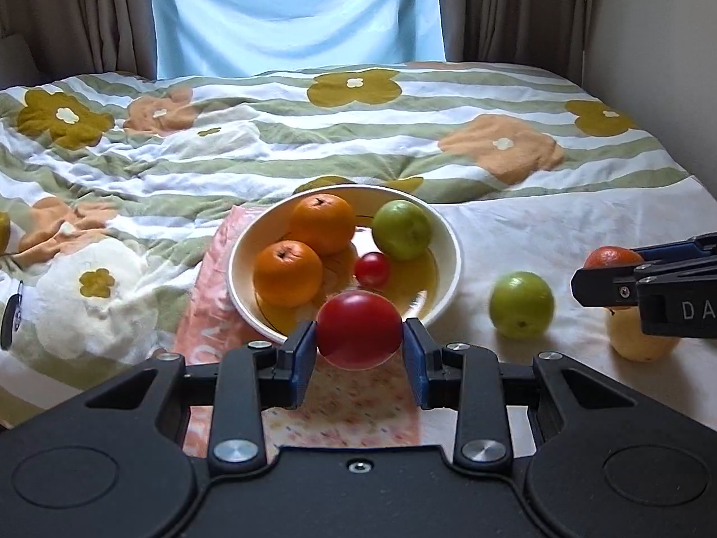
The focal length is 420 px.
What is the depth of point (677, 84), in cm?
89.9
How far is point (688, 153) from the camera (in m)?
0.92
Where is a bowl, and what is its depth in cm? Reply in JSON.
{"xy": [454, 249], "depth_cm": 35.3}
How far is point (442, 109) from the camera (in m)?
1.05
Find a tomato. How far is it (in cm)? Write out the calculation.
Position in the image: (359, 329)
Endpoints: (359, 289), (359, 370)
Size in pixels = 370 - 289 = 81 px
Actual size: about 2.9 cm
Depth = focal length * actual size / size in pixels = 420 * 2.9 / 81 = 15.0 cm
